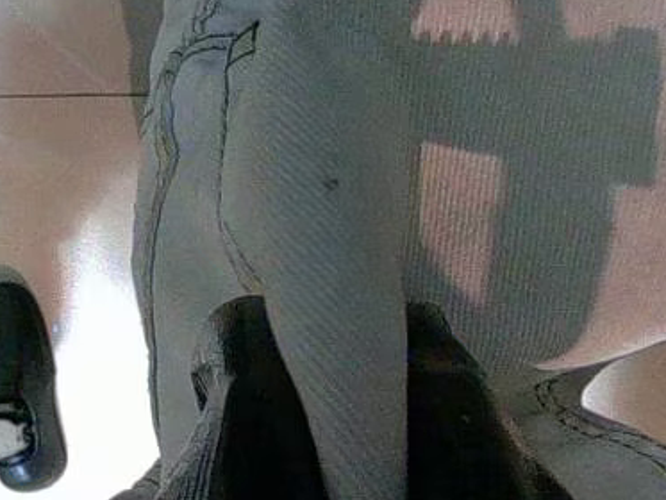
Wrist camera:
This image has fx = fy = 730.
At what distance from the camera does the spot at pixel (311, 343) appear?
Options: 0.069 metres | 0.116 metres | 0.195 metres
0.069 metres
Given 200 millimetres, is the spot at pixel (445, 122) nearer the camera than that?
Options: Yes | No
Yes
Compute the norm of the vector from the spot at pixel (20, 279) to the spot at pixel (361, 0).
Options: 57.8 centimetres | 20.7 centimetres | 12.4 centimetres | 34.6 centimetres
57.8 centimetres
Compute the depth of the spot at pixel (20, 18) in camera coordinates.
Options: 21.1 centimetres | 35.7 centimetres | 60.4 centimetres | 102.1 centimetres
60.4 centimetres
